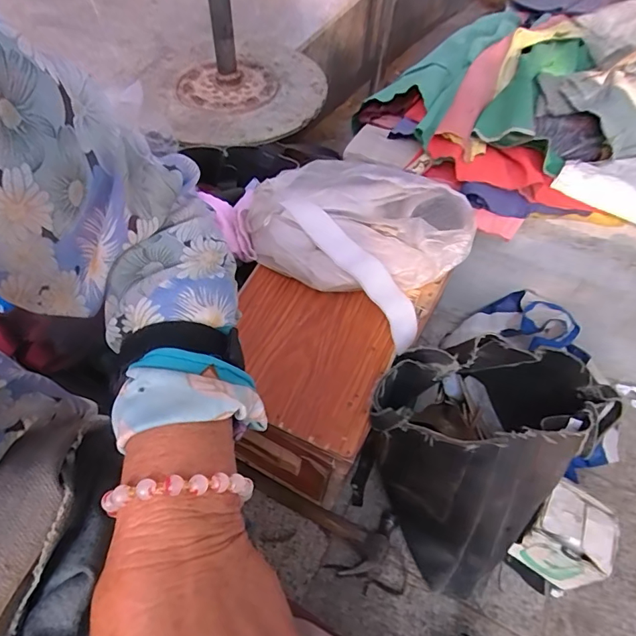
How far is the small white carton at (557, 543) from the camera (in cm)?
62.8
